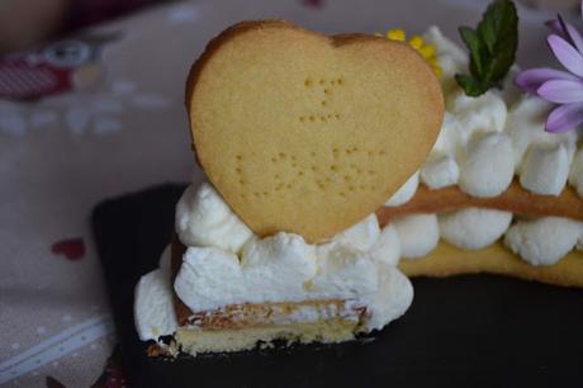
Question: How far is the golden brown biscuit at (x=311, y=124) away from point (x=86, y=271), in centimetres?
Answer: About 9.8 centimetres.

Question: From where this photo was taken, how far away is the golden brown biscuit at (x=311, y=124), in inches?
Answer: I'd estimate 14.4 inches.

